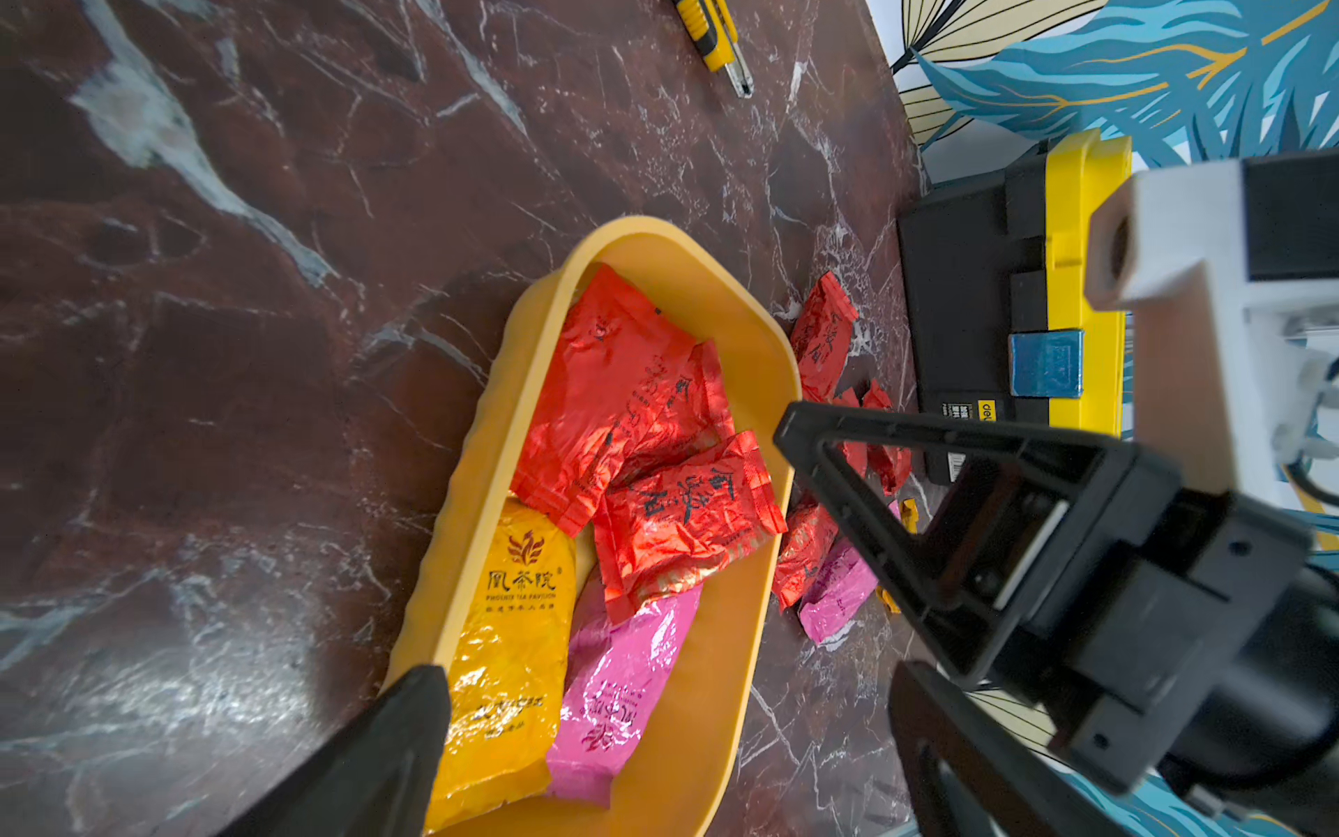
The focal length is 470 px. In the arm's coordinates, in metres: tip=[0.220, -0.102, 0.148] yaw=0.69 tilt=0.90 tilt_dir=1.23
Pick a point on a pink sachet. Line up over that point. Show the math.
Pink sachet: pixel (621, 658)
Where the gripper would land: (418, 539)
Gap right in the picture ≈ 0.073 m
Gap up in the picture ≈ -0.060 m
Picture right, in the arm's axes = (cos(yaw), sin(yaw)) = (cos(0.69), sin(0.69)) = (0.771, 0.637)
Picture up, in the arm's axes = (-sin(yaw), cos(yaw)) = (-0.637, 0.771)
Move = gap right × picture right + gap up × picture up = 0.073 × (0.771, 0.637) + (-0.060) × (-0.637, 0.771) = (0.095, 0.000) m
Target = tip + move = (0.220, -0.102) + (0.095, 0.000) = (0.315, -0.102) m
Length of the move = √(0.095² + 0.000²) = 0.095 m
Lined up to begin with (within 0.02 m)? 0.095 ≥ 0.02, so no
